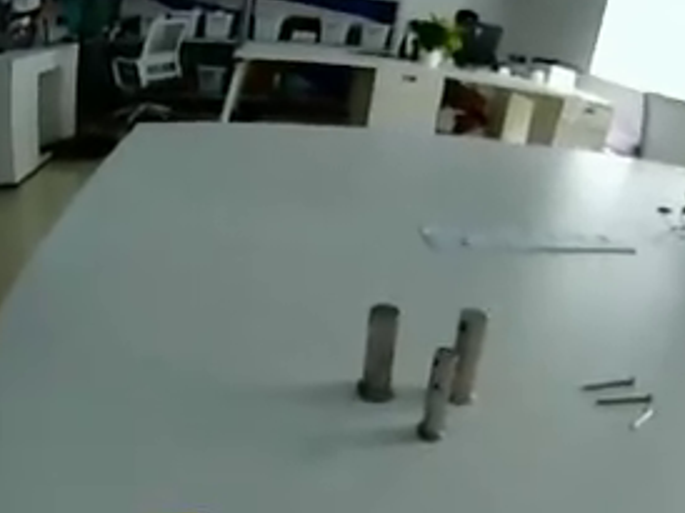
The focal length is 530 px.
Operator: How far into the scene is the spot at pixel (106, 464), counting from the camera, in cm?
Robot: Looks like 27.6 centimeters.
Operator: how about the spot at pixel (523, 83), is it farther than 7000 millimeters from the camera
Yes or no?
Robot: No
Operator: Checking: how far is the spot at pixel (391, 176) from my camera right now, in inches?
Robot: I'd say 32.2 inches.
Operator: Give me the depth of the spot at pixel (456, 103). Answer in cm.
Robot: Estimated at 405.5 centimeters.
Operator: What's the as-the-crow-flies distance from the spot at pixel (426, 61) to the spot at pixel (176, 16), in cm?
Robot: Estimated: 283.7 centimeters.
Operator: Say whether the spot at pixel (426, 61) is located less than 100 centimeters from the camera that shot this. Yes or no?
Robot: No
